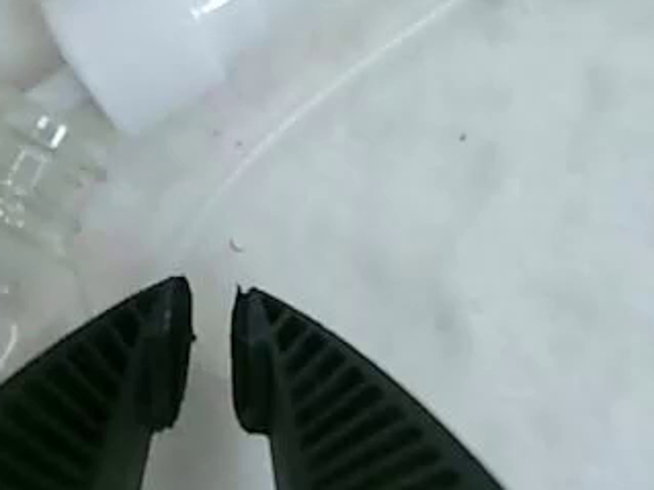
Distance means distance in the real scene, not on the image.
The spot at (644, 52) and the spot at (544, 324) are 4.4 cm apart.
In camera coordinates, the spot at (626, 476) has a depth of 14.1 cm.
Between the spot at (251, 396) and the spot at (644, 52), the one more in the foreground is the spot at (251, 396).
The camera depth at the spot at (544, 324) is 14.2 cm.
